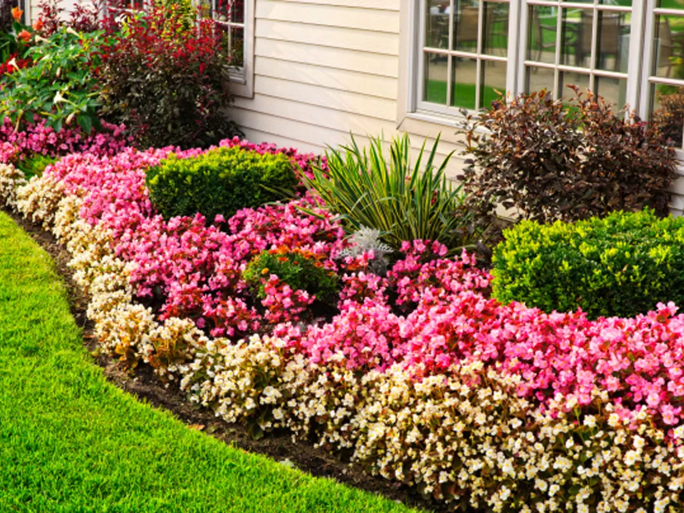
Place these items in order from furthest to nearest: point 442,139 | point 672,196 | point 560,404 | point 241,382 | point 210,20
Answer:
point 210,20, point 442,139, point 672,196, point 241,382, point 560,404

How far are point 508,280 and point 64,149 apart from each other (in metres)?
5.61

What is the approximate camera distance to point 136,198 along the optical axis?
23.0 feet

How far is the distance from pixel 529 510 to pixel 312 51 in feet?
17.1

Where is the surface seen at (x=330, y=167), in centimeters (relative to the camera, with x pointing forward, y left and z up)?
(632, 8, 61)

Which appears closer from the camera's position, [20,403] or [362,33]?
[20,403]

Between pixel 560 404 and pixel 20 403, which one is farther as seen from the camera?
pixel 20 403

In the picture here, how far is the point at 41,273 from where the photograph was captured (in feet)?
20.5

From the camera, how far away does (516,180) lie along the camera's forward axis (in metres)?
5.39

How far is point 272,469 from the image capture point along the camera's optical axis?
3821 millimetres

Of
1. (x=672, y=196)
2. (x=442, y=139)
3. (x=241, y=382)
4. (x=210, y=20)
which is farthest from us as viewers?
(x=210, y=20)

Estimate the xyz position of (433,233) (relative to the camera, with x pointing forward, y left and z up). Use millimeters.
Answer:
(5981, -588, 150)

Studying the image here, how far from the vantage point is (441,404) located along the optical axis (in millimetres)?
3808

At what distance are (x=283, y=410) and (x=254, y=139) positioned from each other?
492 centimetres

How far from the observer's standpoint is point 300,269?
5.29 m

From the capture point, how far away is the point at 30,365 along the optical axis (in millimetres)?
4742

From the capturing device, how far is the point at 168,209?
22.1 ft

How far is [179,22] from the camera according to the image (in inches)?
345

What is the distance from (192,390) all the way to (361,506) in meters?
1.34

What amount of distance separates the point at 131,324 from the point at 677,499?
9.51 ft

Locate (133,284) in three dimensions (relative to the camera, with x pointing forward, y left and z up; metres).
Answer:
(5.70, 1.29, -0.17)

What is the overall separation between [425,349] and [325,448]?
63 cm

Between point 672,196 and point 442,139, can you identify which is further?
point 442,139
